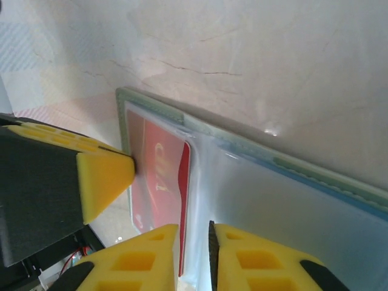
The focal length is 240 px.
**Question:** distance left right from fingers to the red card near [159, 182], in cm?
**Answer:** 1.9cm left

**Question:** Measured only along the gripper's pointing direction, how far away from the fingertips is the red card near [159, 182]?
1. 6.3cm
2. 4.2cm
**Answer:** 2.

